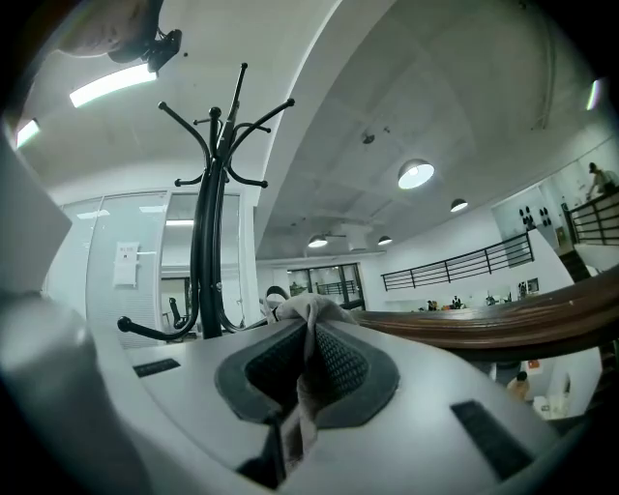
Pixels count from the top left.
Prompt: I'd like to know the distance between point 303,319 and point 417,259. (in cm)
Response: 574

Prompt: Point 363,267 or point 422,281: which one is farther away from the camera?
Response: point 363,267

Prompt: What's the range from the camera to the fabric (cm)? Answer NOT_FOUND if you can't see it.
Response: 10

